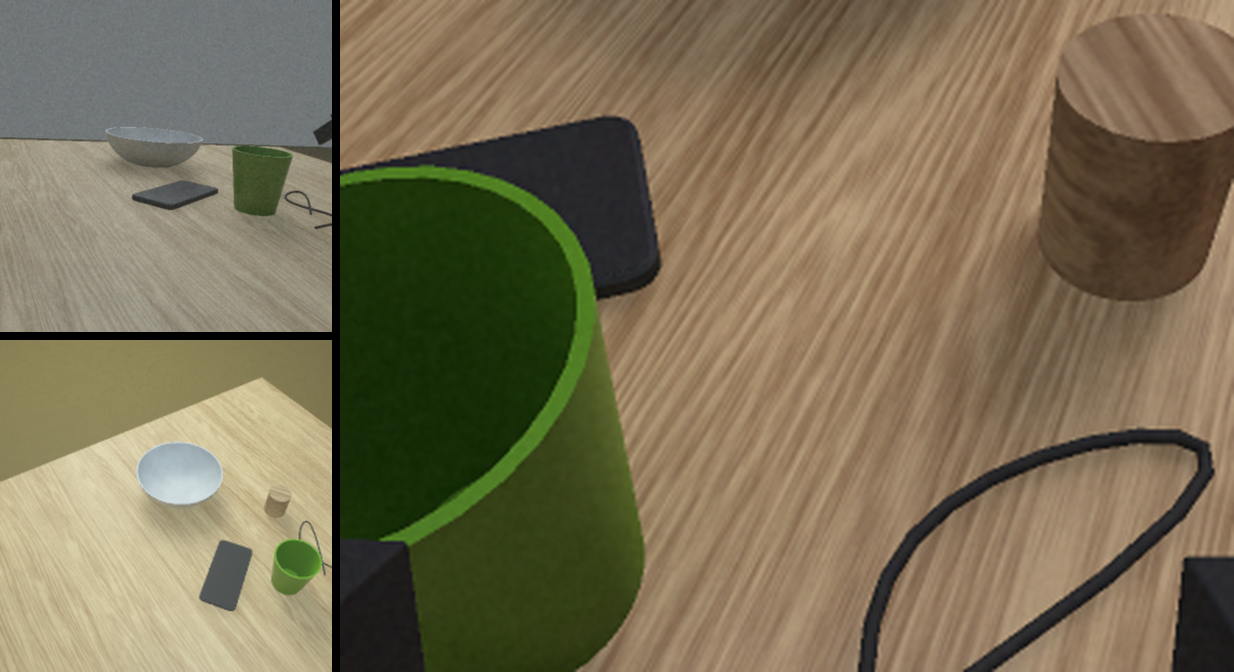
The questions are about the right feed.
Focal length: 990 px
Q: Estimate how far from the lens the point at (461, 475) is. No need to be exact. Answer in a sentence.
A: The point at (461, 475) sits 24 centimeters from the camera.
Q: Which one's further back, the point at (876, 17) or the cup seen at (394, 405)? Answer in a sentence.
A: Comparing how far the point at (876, 17) and the cup seen at (394, 405) are from the camera, the farther is the point at (876, 17).
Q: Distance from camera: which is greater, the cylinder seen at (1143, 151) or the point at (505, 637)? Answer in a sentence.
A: As for the cylinder seen at (1143, 151) and the point at (505, 637), the farther away is the cylinder seen at (1143, 151).
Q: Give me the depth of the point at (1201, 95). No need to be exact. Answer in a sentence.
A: The point at (1201, 95) lies at roughly 23 centimeters from the camera.
